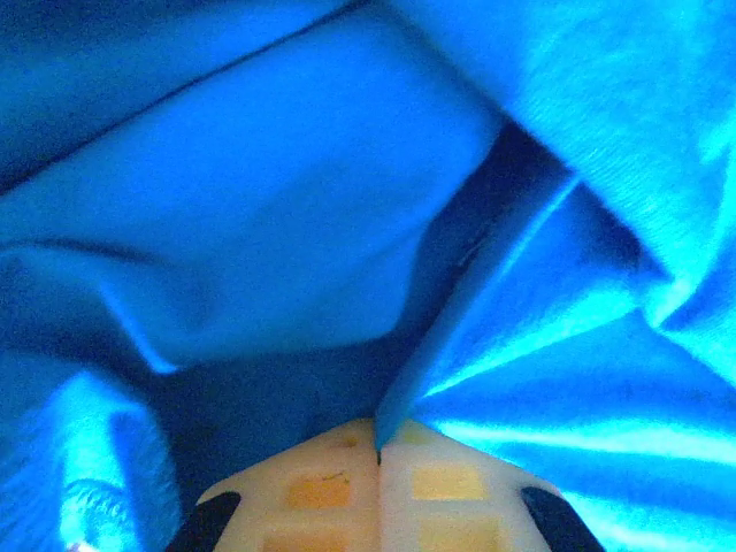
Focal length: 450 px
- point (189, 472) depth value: 0.088 m
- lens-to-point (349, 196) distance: 0.081 m
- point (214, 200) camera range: 0.078 m
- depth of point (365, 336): 0.090 m
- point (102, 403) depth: 0.078 m
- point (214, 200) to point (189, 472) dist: 0.054 m
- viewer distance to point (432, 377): 0.085 m
